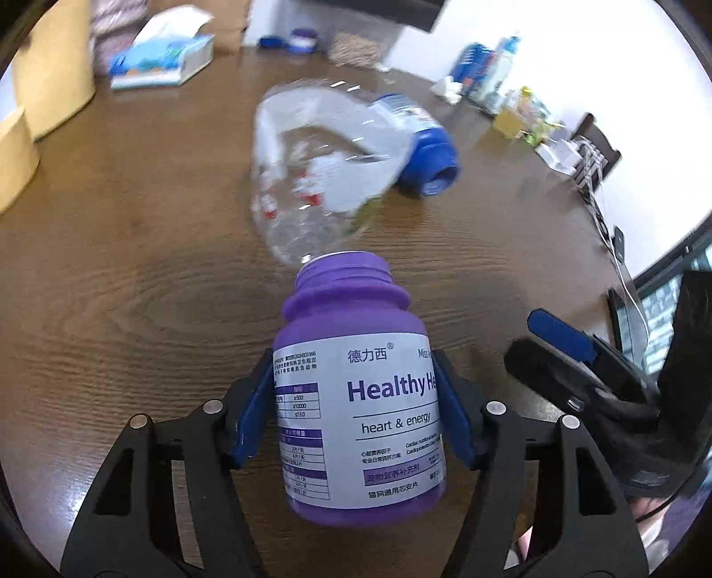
- At which pixel can you see the wooden table, and how far away, in cm?
- (133, 266), 13 cm
- What depth does the camera see the purple open-necked bottle at? No need to be exact. Use a full sentence.
- In this image, the depth of the purple open-necked bottle is roughly 9 cm.
- At what distance from the camera does the blue bottle at (426, 151) appear? No need to be exact. Use a full sentence.
- From the viewpoint of this photo, the blue bottle at (426, 151) is 19 cm away.
